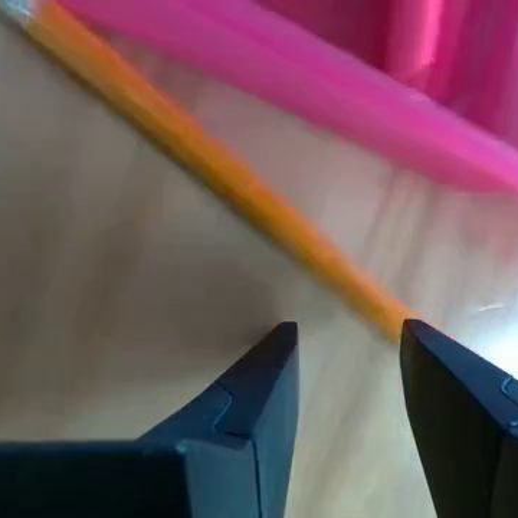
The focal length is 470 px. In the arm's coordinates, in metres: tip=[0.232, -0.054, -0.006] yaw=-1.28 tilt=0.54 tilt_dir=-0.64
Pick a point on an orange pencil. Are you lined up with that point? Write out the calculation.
Orange pencil: pixel (51, 23)
Where the gripper would land: (333, 334)
Gap right in the picture ≈ -0.060 m
Gap up in the picture ≈ 0.062 m
Picture right, in the arm's axes = (cos(yaw), sin(yaw)) = (cos(-1.28), sin(-1.28)) = (0.287, -0.958)
Picture up, in the arm's axes = (-sin(yaw), cos(yaw)) = (0.958, 0.287)
Move = gap right × picture right + gap up × picture up = -0.060 × (0.287, -0.958) + 0.062 × (0.958, 0.287) = (0.042, 0.075) m
Goal = tip + move = (0.232, -0.054) + (0.042, 0.075) = (0.274, 0.021) m
Distance to move = √(0.042² + 0.075²) = 0.086 m
Lined up (within 0.02 m)? 0.086 ≥ 0.02, so no
